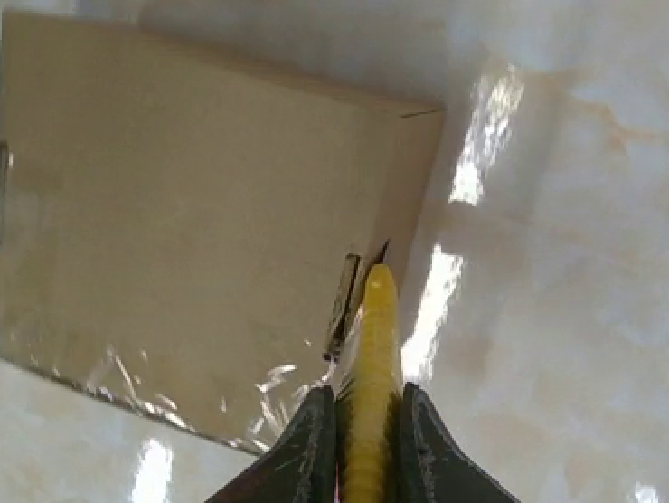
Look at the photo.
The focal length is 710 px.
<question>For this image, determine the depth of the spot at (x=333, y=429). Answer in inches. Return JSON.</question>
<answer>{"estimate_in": 4.7}</answer>
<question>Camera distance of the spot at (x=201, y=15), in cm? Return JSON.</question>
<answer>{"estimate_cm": 24.2}</answer>
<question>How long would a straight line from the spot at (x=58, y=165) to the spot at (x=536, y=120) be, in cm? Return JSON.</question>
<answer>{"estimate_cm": 13.7}</answer>
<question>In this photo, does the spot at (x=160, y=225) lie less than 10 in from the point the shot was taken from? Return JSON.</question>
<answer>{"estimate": true}</answer>
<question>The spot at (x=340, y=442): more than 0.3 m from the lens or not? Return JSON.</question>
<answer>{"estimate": false}</answer>
